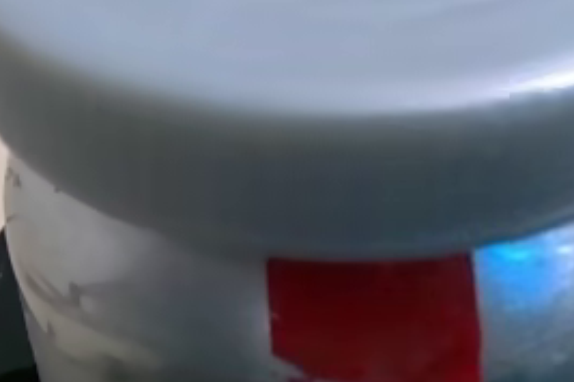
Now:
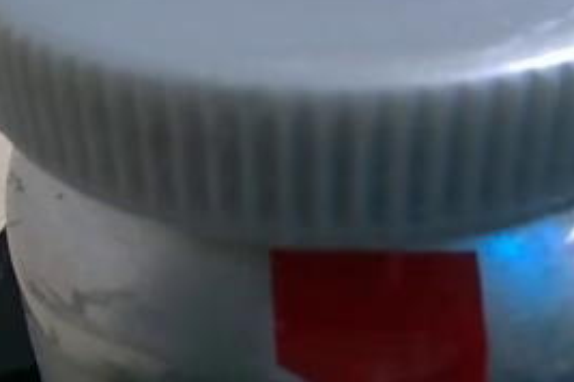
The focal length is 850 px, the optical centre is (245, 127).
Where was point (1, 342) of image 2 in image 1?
on the gripper
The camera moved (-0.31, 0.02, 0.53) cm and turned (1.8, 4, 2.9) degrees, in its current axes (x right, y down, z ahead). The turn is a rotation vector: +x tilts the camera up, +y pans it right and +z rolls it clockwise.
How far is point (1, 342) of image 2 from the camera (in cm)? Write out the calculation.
Same point in image 1: it moves with the camera, so can't triangulate
Depth ≈ 8.3 cm
